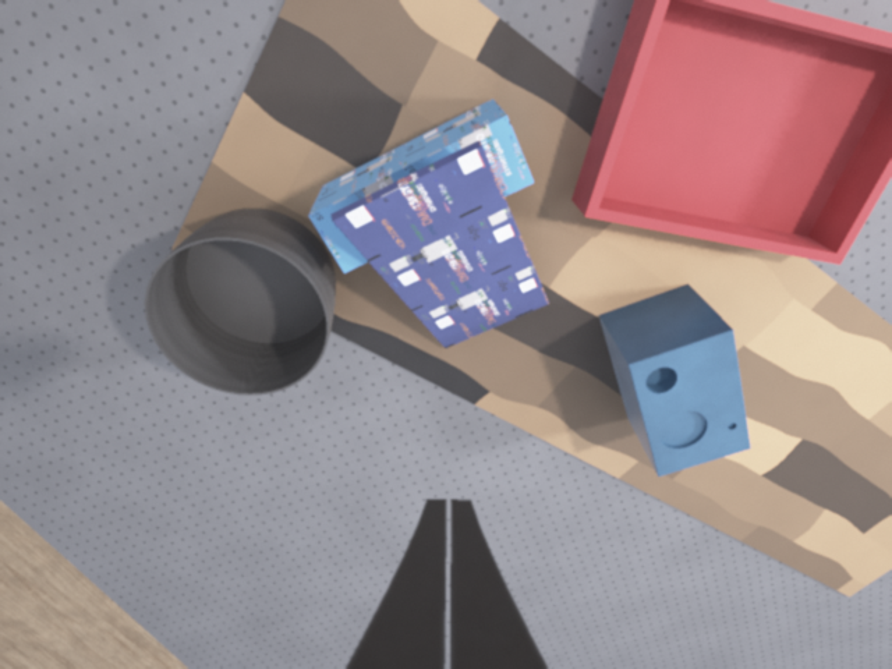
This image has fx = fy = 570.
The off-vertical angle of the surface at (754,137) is 90 degrees.
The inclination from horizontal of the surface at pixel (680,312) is 90 degrees.
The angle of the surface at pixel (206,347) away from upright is 3 degrees.
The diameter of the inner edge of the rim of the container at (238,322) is 9.6cm.
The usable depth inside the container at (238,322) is 5.4cm.
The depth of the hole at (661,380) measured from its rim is 1.0cm.
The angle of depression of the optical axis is 60 degrees.
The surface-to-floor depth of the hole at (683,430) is 0.3cm.
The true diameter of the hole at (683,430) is 3.1cm.
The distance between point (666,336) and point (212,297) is 28.4cm.
